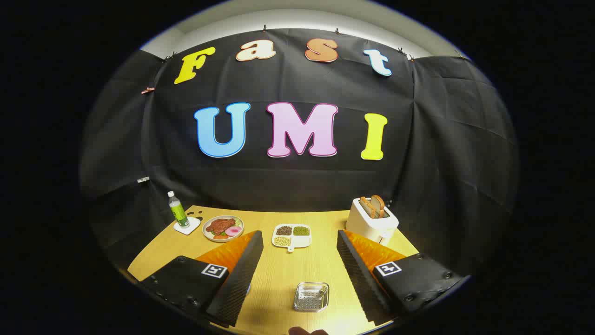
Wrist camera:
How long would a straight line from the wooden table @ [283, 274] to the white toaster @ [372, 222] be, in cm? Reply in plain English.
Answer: About 34.1 cm apart.
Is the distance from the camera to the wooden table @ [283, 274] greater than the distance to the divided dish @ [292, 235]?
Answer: nope
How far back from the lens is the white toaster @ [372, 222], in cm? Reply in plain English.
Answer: Around 41.9 cm.
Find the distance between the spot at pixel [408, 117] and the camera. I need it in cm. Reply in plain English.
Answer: I'd say 79.5 cm.
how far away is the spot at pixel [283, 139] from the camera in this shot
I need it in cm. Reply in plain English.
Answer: Somewhere near 77.1 cm.
